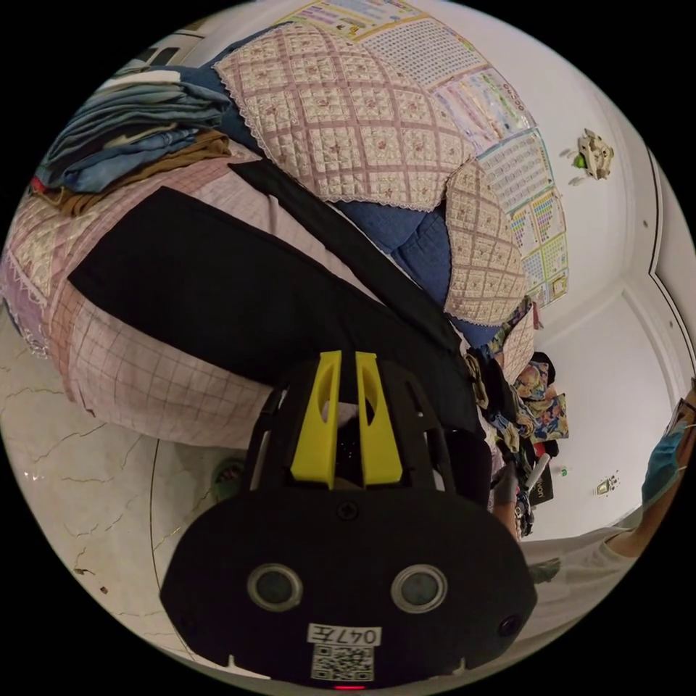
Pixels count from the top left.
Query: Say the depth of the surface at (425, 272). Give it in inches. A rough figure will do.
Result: 56 inches
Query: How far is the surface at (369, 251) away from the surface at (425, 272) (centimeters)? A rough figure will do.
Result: 68 centimeters
